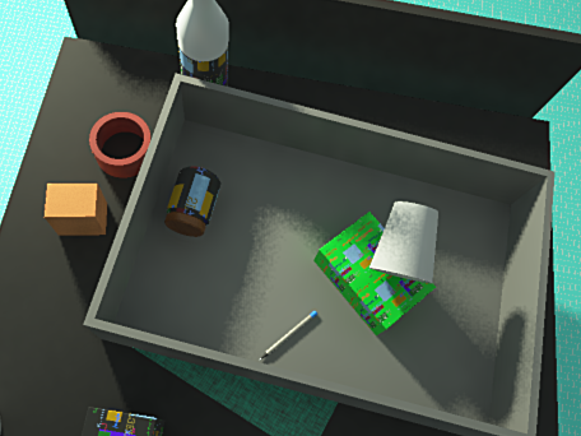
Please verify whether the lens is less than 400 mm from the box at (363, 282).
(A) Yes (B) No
B
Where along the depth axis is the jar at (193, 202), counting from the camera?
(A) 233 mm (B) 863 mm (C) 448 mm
B
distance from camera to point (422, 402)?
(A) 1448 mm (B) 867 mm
B
